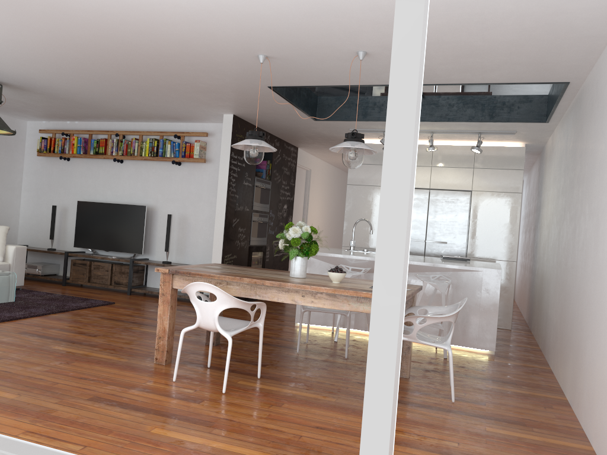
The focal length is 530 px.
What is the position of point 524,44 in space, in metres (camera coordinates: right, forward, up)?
(1.53, 3.62, 1.26)

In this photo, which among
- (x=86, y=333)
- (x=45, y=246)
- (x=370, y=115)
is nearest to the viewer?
(x=86, y=333)

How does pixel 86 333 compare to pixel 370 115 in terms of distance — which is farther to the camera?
pixel 370 115

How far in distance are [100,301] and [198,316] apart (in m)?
3.48

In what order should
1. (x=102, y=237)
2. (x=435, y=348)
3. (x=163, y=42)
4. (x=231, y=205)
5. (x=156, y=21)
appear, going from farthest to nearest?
(x=102, y=237)
(x=231, y=205)
(x=435, y=348)
(x=163, y=42)
(x=156, y=21)

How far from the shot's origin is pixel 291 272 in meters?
4.10

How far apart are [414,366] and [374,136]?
3.81 meters

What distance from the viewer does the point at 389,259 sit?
157 centimetres

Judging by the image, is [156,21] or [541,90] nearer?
[156,21]

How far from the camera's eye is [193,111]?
22.1 feet

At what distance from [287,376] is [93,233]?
4976 mm

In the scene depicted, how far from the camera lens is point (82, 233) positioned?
7869 mm

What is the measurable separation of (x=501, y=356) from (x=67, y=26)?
192 inches

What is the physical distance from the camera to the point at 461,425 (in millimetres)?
3200

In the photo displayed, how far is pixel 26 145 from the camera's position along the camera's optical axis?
28.0 ft

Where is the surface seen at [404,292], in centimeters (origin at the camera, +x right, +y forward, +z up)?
(31, 162, -20)

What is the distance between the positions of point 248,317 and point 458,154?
11.9 feet

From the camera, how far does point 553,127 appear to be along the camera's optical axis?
19.8 ft

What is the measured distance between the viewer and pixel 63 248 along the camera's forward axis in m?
8.21

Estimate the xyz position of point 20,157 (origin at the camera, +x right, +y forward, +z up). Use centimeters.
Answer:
(-455, 846, 113)

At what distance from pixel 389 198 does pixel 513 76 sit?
10.9ft

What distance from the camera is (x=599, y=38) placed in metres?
3.41

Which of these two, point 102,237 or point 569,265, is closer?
point 569,265
